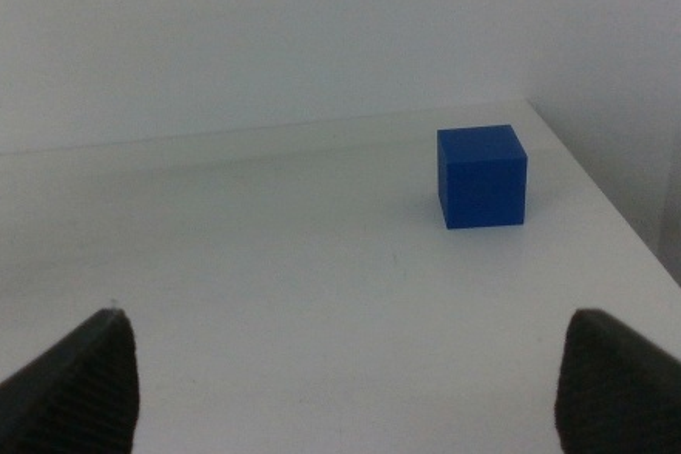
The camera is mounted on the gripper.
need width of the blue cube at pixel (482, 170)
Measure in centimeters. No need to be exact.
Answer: The width across the blue cube at pixel (482, 170) works out to 5 centimetres.
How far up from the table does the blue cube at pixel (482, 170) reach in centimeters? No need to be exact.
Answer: The blue cube at pixel (482, 170) rises 5 centimetres from the table.
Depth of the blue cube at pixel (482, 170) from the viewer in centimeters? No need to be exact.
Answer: From where the picture was taken, the blue cube at pixel (482, 170) is about 44 centimetres away.
